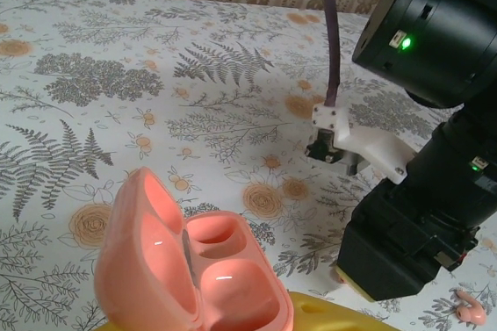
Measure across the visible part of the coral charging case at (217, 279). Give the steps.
Real size ≈ 3.9 cm
Edges: (105, 240), (291, 305)
Size in pixels = sqrt((291 - 105)^2 + (305 - 240)^2) = 197 px
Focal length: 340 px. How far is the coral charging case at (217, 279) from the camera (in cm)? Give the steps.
Distance = focal length * real size / size in pixels = 340 * 3.9 / 197 = 6.7 cm
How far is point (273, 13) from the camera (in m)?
0.61
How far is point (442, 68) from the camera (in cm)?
16.3
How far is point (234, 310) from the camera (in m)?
0.08
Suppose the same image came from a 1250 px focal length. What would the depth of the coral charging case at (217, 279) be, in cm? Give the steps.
Distance = focal length * real size / size in pixels = 1250 * 3.9 / 197 = 24.7 cm
